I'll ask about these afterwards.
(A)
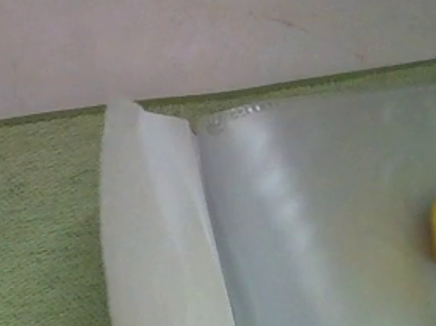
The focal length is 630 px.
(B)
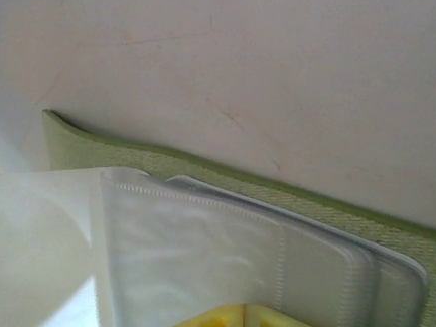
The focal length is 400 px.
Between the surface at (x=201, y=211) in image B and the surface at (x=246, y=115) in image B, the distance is 3 centimeters.
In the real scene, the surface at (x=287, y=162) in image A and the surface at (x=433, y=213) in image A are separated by 3 centimeters, point to point.
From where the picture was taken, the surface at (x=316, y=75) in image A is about 13 centimeters away.
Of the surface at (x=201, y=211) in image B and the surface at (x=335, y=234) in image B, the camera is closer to the surface at (x=335, y=234) in image B.
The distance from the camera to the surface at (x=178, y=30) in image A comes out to 12 centimeters.
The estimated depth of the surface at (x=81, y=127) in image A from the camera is 11 centimeters.
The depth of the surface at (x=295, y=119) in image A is 13 centimeters.
